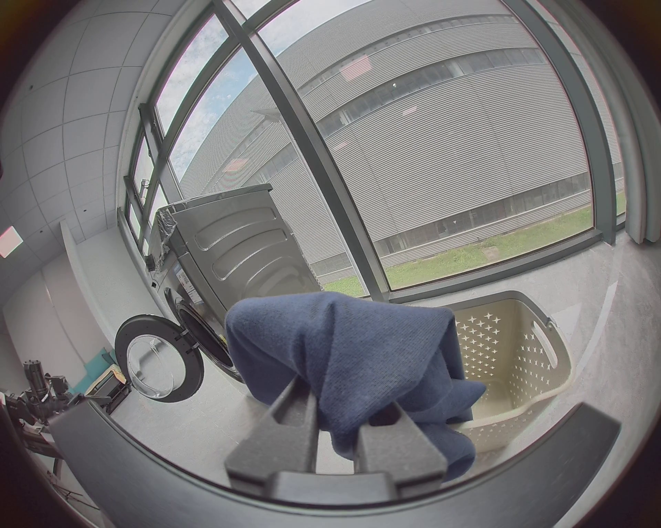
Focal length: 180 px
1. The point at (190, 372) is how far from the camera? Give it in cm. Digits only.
59.7
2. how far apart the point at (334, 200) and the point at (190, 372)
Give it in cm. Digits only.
103.4
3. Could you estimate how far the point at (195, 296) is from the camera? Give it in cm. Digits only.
35.2
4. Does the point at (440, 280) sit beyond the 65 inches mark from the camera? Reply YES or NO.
NO
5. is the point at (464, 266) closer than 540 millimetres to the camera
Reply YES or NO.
NO
